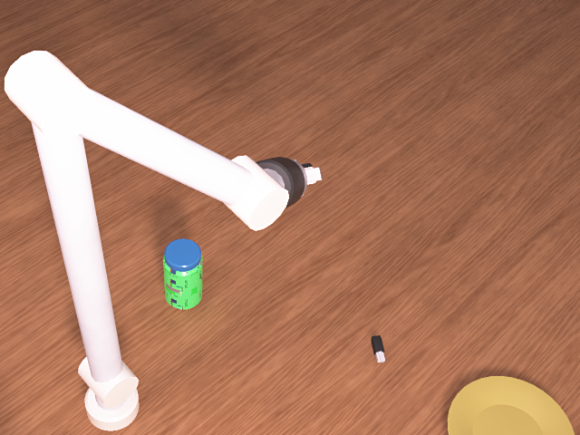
point-to-point distance the surface at (476, 430)–the plug near (378, 348): 0.6 ft
point-to-point distance the surface at (207, 181)–the jar near (183, 274): 1.5 ft
point-to-point distance the surface at (518, 155)–the surface at (331, 179): 1.3 ft
point-to-point distance the surface at (231, 265)–the surface at (364, 103): 1.7 ft
the plug near (378, 348) depth (from camera): 4.4 ft
camera depth of the jar near (183, 274): 4.3 ft
farther from lens, the surface at (476, 430) or the surface at (207, 181): the surface at (476, 430)
